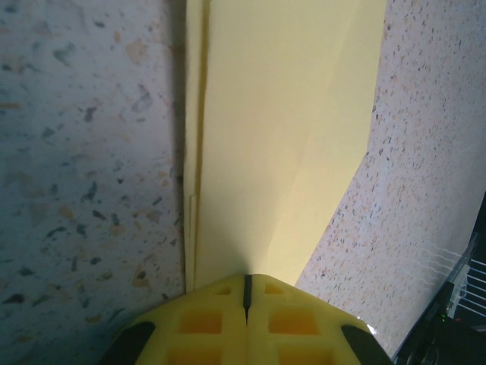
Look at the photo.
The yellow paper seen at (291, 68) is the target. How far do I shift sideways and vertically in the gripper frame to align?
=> The gripper should go 1.2cm right and 6.4cm up.
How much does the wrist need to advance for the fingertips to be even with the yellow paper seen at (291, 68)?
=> 2.0cm ahead.
